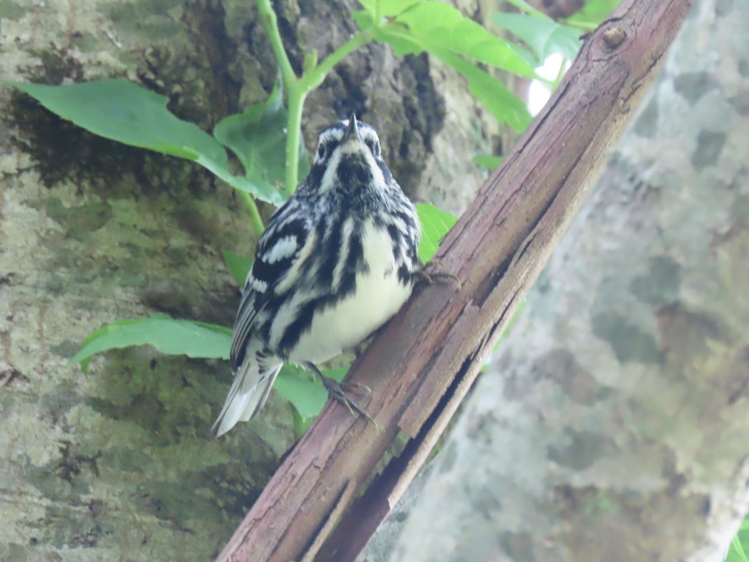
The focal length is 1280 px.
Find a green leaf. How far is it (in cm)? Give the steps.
Location: (140, 125)
Edge pixels: (7, 83), (282, 197)
Size in pixels = sqrt((282 - 7)**2 + (197 - 83)**2) = 298 px
Physical size ~ 8.3 cm
Depth = focal length * physical size / size in pixels = 1280 * 8.3 / 298 = 35.7 cm
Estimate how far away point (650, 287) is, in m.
0.216
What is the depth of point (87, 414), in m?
0.355
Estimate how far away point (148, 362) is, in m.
0.364
